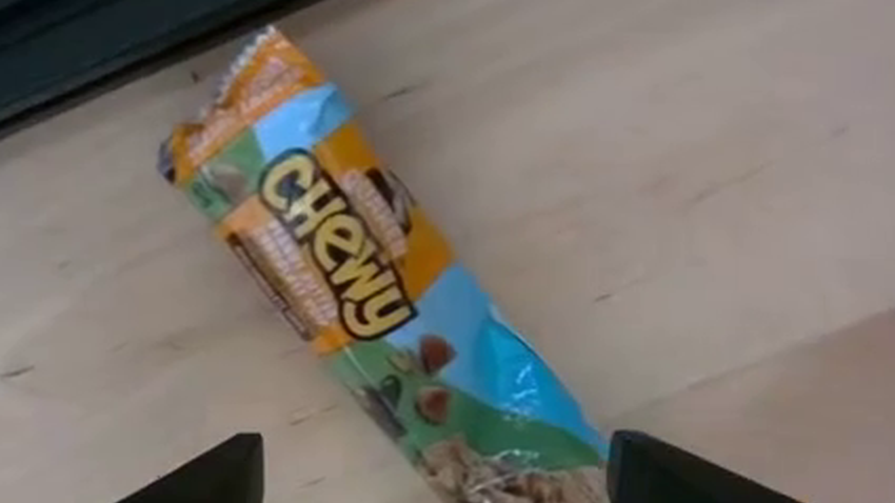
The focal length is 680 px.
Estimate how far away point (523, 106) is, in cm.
12.7
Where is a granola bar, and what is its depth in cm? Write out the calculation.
Pixel: (396, 344)
Edges: (357, 399), (485, 290)
Size in the image = sqrt((485 - 357)**2 + (399 - 290)**2) = 168 px
True size ~ 3.0 cm
Distance = focal length * true size / size in the image = 680 * 3.0 / 168 = 12.1 cm
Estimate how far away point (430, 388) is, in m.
0.12
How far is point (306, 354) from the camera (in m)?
0.14
